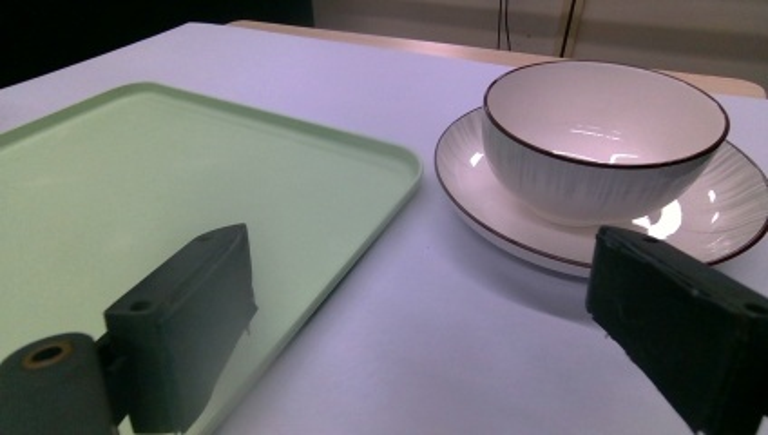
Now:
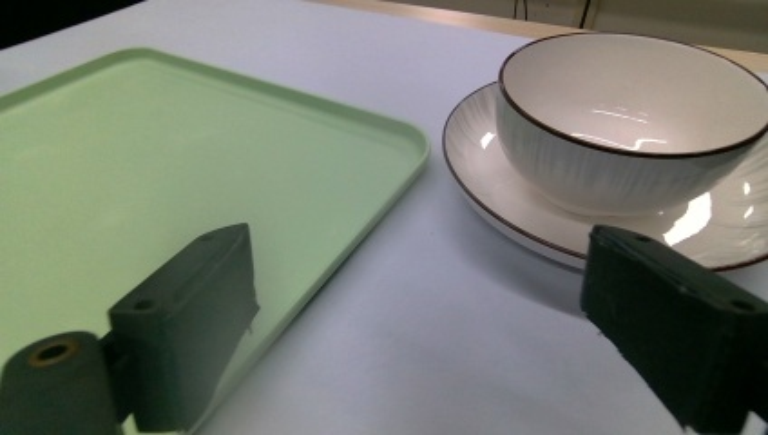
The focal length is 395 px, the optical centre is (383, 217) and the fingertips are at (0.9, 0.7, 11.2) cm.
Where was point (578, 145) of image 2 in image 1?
[557, 160]
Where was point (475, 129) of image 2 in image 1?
[464, 150]
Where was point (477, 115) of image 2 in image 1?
[465, 136]
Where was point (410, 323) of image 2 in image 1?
[411, 332]
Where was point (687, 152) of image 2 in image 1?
[655, 162]
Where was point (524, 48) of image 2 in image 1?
[505, 75]
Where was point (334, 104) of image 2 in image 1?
[332, 131]
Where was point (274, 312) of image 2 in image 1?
[278, 322]
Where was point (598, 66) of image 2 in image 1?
[573, 90]
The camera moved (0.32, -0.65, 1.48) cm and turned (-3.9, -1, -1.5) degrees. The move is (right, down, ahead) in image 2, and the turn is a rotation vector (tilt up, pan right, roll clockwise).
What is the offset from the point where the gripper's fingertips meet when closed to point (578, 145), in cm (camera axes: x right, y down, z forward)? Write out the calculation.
Match in image 1: (557, 160)
Lens distortion: small
Without the rotation = (557, 160) rotated by (3.9, 1, 1.5) degrees = (569, 136)
Shift in x = 569 - 578 = -9 px, too small to triangulate
Depth ≈ 16.0 cm
Right of the camera = (x - centre x) × depth / focal length = (578 - 383) × 16.0 / 395 = 7.9 cm
Down from the camera = (y - centre y) × depth / focal length = (145 - 217) × 16.0 / 395 = -2.9 cm
Offset = (right, down, depth) - fingertips = (7.9, -2.9, 16.0) - (0.9, 0.7, 11.2) = (7.0, -3.6, 4.8) cm
If I closed now, would that point be between the fingertips? no
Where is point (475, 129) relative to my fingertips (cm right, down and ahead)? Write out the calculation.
Match in image 1: (464, 150)
Lens distortion: small
Without the rotation = (464, 150) rotated by (3.9, 1, 1.5) degrees = (475, 124)
Shift in y = 124 - 129 = -5 px, too small to triangulate
Depth ≈ 26.4 cm
Right of the camera = (x - centre x) × depth / focal length = (475 - 383) × 26.4 / 395 = 6.1 cm
Down from the camera = (y - centre y) × depth / focal length = (129 - 217) × 26.4 / 395 = -5.9 cm
Offset = (right, down, depth) - fingertips = (6.1, -5.9, 26.4) - (0.9, 0.7, 11.2) = (5.2, -6.6, 15.2) cm
If I closed now, would that point be between the fingertips? no
